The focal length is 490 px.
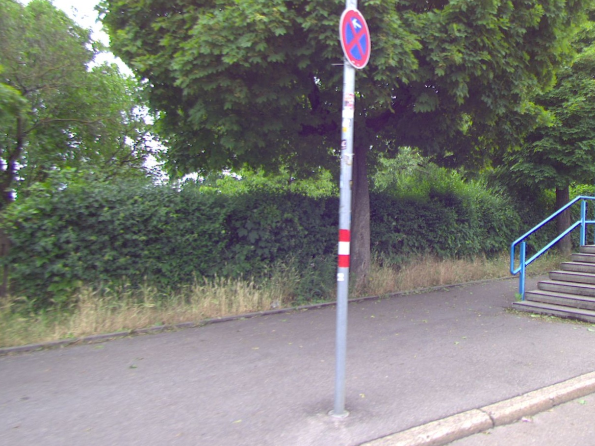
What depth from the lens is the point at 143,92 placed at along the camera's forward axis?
715 centimetres

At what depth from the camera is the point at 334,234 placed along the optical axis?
8915 mm

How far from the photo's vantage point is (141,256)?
6993 mm

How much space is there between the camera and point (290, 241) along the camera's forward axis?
8284mm

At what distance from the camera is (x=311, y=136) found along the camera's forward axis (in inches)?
322

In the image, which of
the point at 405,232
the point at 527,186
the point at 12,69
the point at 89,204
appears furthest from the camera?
the point at 527,186

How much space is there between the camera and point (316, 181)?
1424 cm

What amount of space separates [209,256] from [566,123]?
9022mm

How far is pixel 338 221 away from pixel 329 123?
80.3 inches

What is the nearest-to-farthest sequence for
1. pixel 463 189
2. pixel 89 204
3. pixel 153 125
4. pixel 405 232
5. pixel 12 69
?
1. pixel 89 204
2. pixel 12 69
3. pixel 153 125
4. pixel 405 232
5. pixel 463 189

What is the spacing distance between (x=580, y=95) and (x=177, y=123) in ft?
29.8

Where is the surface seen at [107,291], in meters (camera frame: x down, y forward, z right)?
(0.83, 6.43, -2.38)

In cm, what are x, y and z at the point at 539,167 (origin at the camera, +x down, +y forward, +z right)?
(-133, 1156, 600)

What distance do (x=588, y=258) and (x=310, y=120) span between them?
5333 millimetres

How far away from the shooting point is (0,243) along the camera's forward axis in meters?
6.31

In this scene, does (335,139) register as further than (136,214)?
Yes

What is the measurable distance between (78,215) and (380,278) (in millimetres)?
4803

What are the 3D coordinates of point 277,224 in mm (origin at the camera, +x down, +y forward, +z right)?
(20, 8440, -325)

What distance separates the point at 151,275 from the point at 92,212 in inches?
43.5

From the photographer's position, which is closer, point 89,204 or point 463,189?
point 89,204

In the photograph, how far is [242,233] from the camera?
7949mm

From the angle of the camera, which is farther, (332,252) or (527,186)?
(527,186)

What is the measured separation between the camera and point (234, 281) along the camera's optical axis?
7.78 metres
